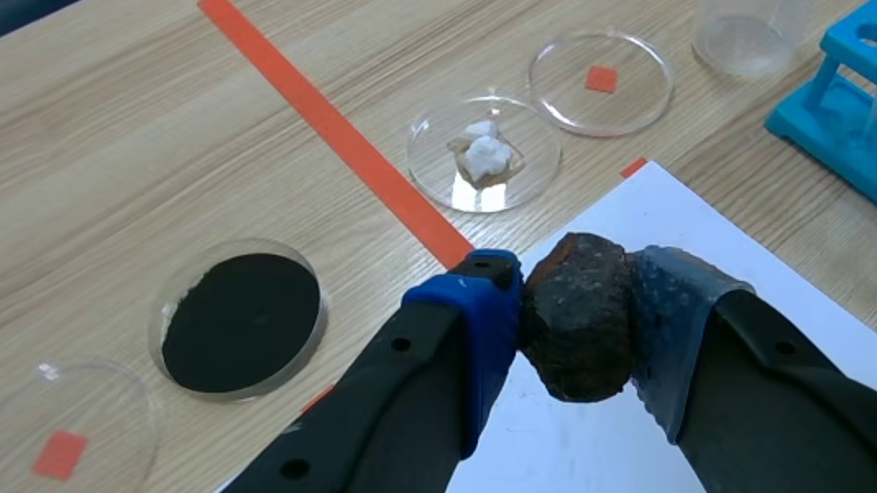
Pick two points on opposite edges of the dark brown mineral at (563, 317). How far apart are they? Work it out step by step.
Physical size ≈ 2.2 cm
Edge pixels: (521, 317), (631, 317)
Apparent size = 631 - 521 = 110 px
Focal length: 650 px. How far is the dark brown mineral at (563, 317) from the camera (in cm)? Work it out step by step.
Depth = focal length · physical size / apparent size = 650 · 2.2 / 110 = 13.0 cm
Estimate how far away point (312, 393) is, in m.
0.317
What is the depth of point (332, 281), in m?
0.348
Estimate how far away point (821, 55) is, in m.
0.432
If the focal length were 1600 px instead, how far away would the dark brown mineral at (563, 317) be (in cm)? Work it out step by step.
Depth = focal length · physical size / apparent size = 1600 · 2.2 / 110 = 32.0 cm
